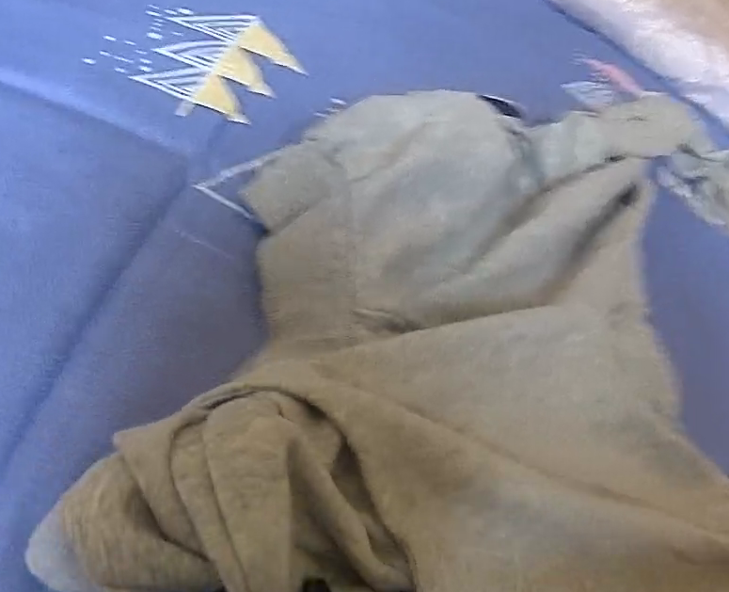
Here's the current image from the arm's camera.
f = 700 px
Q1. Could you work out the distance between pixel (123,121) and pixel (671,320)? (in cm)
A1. That's roughly 35.8 cm.

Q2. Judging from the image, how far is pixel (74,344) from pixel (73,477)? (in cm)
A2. Somewhere around 5.2 cm.

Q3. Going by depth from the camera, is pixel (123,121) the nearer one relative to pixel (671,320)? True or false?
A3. True

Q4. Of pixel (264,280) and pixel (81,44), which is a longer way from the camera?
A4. That's pixel (81,44).

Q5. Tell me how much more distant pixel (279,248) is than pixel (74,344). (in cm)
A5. By about 5.5 cm.

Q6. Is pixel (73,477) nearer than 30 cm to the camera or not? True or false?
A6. True

